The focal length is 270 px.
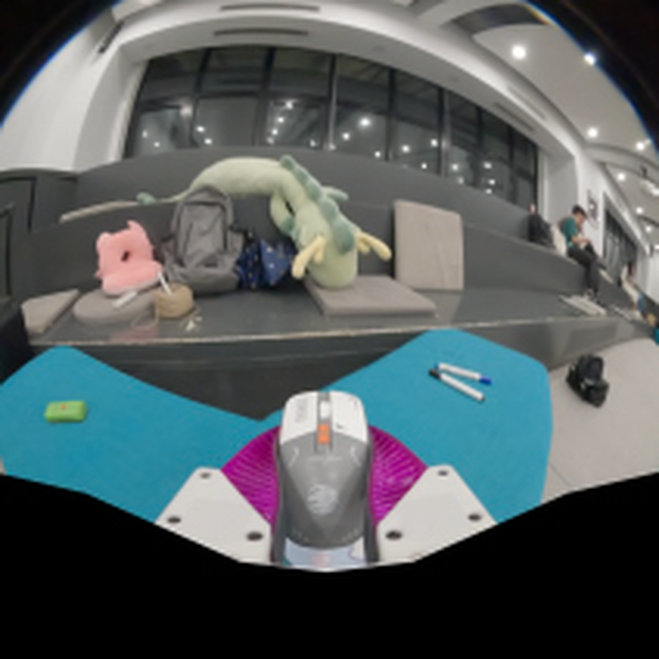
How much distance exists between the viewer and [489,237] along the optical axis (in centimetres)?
153.2

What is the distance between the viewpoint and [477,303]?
4.058ft

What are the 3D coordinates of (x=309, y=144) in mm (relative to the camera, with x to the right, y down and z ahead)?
(-193, -1806, 2210)

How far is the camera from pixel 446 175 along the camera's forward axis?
8.835 feet

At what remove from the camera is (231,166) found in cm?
107.0

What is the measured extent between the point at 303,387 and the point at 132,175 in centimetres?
173.2

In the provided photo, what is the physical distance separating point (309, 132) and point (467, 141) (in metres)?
2.136

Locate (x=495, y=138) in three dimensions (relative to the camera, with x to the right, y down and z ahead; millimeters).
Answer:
(2464, -2795, 2620)

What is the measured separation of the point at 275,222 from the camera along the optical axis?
111.2cm

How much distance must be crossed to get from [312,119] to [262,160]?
1.643m

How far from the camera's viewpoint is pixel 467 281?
1.589 meters

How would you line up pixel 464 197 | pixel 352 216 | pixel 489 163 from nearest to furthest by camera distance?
pixel 352 216 → pixel 464 197 → pixel 489 163

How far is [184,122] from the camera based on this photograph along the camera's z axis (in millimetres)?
1740

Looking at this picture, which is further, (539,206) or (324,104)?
(539,206)

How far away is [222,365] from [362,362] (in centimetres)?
41.0

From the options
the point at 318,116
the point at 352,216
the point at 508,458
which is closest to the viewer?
the point at 508,458

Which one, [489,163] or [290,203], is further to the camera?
[489,163]

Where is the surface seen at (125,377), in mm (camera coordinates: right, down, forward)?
(-446, 108, 464)

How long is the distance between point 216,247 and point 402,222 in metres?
0.893

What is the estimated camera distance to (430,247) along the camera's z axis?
1336 mm

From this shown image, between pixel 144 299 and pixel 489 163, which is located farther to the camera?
pixel 489 163

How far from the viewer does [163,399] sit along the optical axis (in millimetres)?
431

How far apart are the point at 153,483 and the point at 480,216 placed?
2.741 metres
